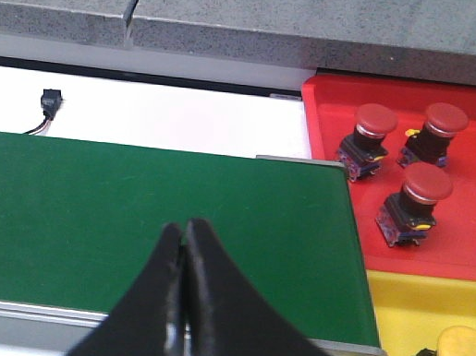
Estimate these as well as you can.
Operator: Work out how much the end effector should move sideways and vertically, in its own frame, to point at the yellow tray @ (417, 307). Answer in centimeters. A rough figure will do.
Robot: 18cm right and 19cm down
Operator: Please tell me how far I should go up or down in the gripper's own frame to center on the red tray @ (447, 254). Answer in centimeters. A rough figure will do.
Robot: 17cm down
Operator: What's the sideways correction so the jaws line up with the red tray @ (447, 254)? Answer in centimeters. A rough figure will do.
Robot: 23cm right
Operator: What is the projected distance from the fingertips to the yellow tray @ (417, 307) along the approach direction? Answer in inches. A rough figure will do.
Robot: About 8in
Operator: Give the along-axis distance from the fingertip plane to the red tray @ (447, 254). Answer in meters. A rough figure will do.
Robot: About 0.25m
